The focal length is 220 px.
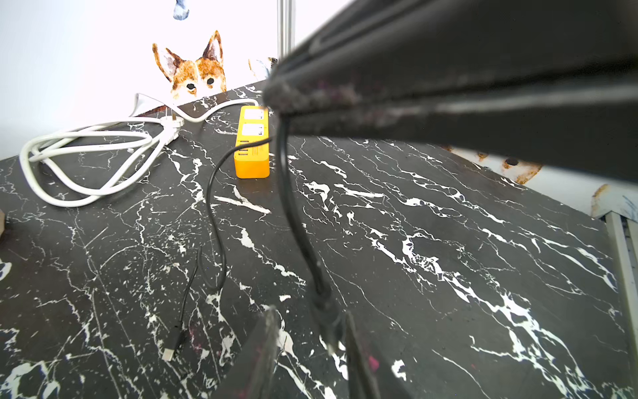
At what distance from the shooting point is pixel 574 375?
0.648 ft

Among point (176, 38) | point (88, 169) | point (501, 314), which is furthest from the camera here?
point (176, 38)

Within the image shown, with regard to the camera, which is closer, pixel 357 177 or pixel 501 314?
pixel 501 314

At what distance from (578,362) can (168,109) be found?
0.659 metres

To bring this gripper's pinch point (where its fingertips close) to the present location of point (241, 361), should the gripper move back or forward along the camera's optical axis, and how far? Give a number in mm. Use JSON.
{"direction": "back", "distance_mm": 28}

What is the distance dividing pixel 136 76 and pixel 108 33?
2.58 inches

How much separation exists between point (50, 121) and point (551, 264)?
73.7 centimetres

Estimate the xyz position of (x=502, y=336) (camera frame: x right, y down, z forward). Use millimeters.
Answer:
(182, 128, 214)

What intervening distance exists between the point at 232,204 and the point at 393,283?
214mm

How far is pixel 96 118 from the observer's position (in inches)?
15.49

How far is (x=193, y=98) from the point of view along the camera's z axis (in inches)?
20.07

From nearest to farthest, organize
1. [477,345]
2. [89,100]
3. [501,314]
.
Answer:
[477,345] → [501,314] → [89,100]

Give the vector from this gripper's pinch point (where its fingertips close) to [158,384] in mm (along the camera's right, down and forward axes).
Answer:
(-117, 86, 75)

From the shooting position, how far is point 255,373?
63mm

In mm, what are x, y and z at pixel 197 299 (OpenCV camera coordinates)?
(-110, 94, 214)

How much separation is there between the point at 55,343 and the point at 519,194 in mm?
580

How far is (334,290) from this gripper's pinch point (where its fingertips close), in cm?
14.3

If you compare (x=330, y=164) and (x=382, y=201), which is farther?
(x=330, y=164)

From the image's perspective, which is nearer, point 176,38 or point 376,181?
point 376,181

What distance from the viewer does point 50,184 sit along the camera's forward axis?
0.290 m

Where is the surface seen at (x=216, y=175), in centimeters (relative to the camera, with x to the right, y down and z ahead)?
(-14.2, -2.7, 33.2)

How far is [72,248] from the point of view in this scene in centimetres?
23.7

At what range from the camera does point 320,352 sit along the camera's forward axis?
0.192m

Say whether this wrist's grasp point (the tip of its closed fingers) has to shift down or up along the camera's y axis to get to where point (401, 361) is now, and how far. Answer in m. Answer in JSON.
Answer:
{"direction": "down", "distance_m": 0.085}

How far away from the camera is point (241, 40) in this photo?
1.754 ft

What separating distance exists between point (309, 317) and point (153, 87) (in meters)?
0.494

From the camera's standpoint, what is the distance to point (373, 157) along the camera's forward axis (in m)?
0.392
